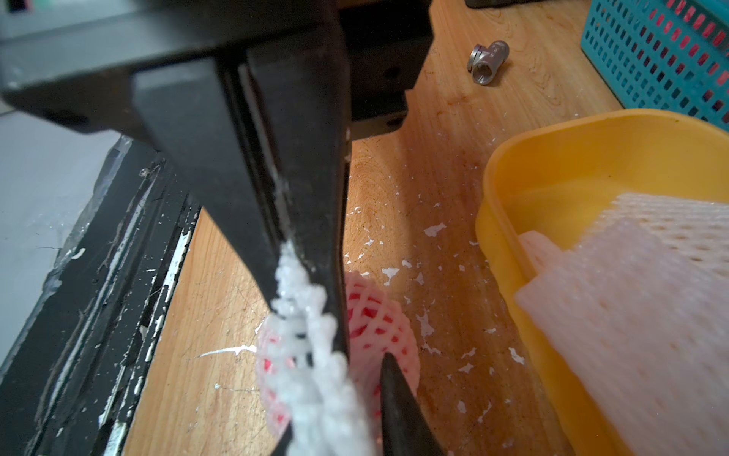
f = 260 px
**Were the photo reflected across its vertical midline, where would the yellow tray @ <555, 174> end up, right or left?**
Left

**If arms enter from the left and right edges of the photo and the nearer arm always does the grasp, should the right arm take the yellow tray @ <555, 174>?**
Yes

